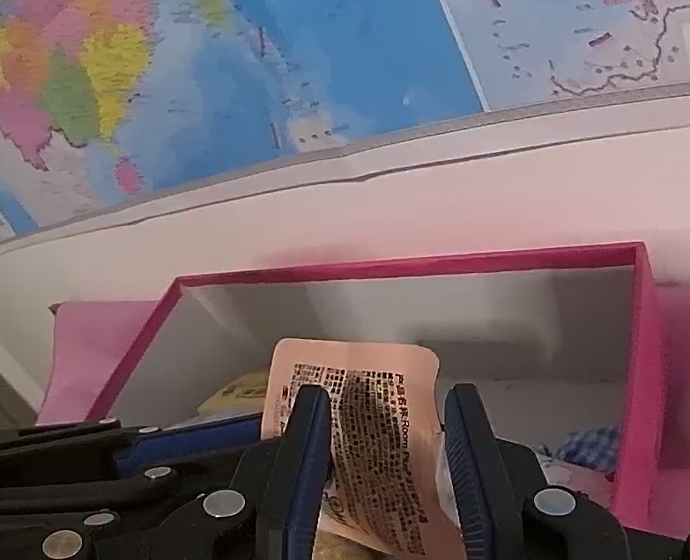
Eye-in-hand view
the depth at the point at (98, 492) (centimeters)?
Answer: 11.2 cm.
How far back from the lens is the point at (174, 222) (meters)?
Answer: 0.390 m.
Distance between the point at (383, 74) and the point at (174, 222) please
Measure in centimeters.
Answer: 22.5 cm.
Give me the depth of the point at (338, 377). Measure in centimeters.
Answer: 14.0 cm.
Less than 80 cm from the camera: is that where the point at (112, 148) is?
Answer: Yes.
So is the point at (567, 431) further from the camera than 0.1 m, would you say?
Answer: Yes.
